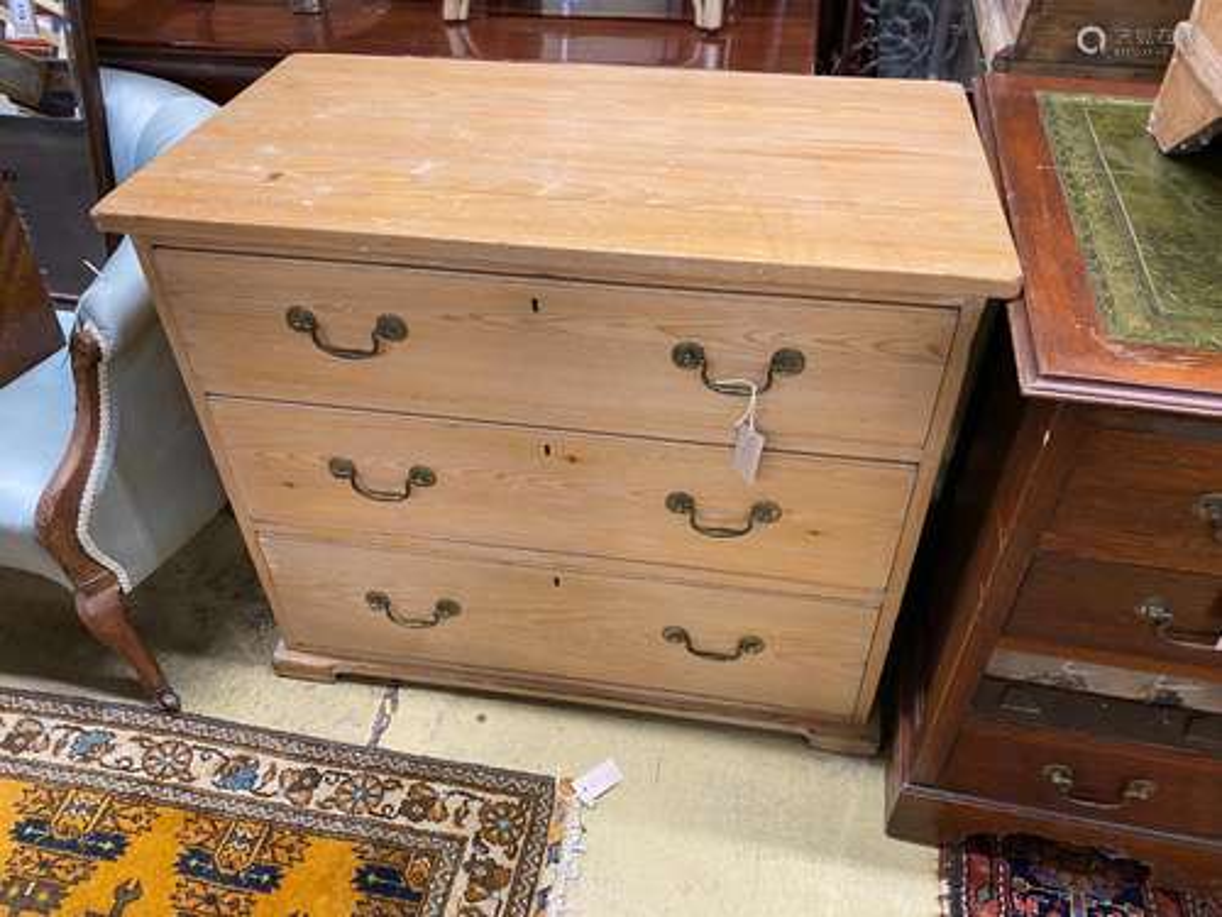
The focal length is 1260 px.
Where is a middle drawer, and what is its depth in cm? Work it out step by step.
Pixel: (568, 492)
Endpoints: (226, 453), (900, 526)
Apparent span = √((900 - 226)² + (526 - 453)²) = 678 px
Physical span ≈ 86.5 cm
Depth = focal length · physical span / apparent span = 1260 · 86.5 / 678 = 160.8 cm
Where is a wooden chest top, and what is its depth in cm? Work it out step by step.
Pixel: (595, 179)
Endpoints: (103, 201), (991, 194)
Apparent span = √((991 - 103)² + (201 - 194)²) = 888 px
Physical span ≈ 102.9 cm
Depth = focal length · physical span / apparent span = 1260 · 102.9 / 888 = 146.0 cm
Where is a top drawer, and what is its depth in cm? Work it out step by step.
Pixel: (560, 353)
Endpoints: (172, 309), (934, 382)
Apparent span = √((934 - 172)² + (382 - 309)²) = 765 px
Physical span ≈ 88.7 cm
Depth = focal length · physical span / apparent span = 1260 · 88.7 / 765 = 146.1 cm
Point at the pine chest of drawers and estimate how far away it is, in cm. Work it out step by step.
Pixel: (582, 365)
Endpoints: (157, 299), (949, 424)
Apparent span = √((949 - 157)² + (424 - 299)²) = 802 px
Physical span ≈ 97.2 cm
Depth = focal length · physical span / apparent span = 1260 · 97.2 / 802 = 152.7 cm
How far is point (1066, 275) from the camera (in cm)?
131.9
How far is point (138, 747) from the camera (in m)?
1.893
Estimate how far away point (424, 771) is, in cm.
186.4
